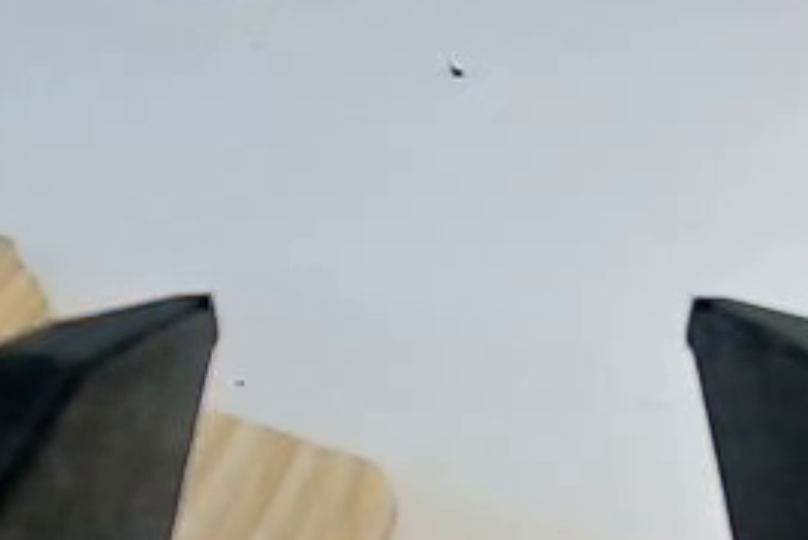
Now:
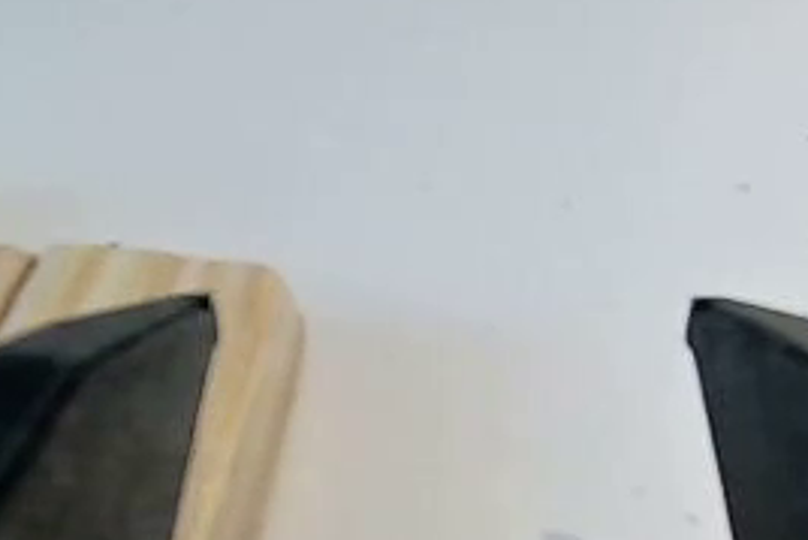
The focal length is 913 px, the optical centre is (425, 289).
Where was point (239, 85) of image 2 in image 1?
[370, 229]
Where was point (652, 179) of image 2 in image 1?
hidden
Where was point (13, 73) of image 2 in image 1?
[174, 189]
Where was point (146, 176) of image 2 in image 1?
[276, 314]
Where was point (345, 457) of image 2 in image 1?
out of view
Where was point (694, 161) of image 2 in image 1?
hidden
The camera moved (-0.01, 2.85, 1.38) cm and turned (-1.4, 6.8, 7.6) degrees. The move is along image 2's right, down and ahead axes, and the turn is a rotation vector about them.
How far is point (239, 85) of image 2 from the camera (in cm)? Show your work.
Same point in image 1: (370, 229)
Lens distortion: small
Corrected for the turn = (370, 229) rotated by (1.4, -6.8, -7.6) degrees = (251, 221)
Disparity in y = 221 - 85 = 136 px
Pixels from centre = 221 - 289 = -68 px
Depth = (focal length * move down - pixels from centre * move ahead) / disparity = (913 * 2.85 - (-68) * 1.38) / 136 = (2602.05 - (-93.84)) / 136 = 2695.89 / 136 = 19.8 cm
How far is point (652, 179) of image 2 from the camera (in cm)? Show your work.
Same point in image 1: hidden, so can't triangulate
Estimated depth: about 17.1 cm
